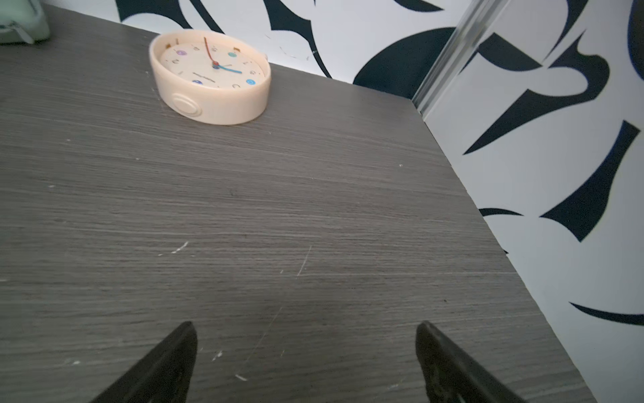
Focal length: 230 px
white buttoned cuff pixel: Not in frame
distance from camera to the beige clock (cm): 22.3
